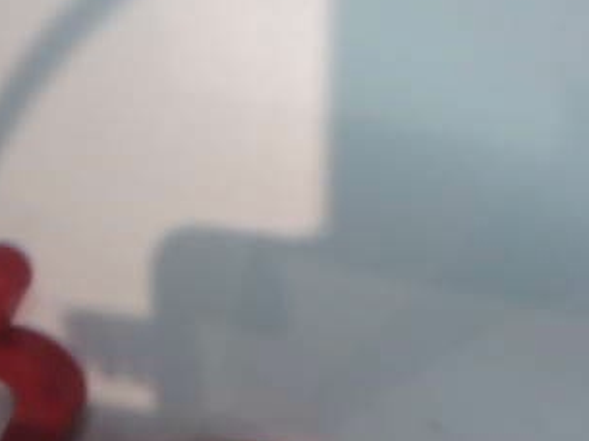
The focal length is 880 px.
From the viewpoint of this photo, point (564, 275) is 9.3cm away.
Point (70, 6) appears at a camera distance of 9.6cm.
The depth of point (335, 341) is 10.2cm.
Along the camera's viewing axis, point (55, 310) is 10.9cm out.
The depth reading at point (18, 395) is 10.9cm.
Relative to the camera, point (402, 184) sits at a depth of 9.4cm.
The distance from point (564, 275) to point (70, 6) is 6.1cm.
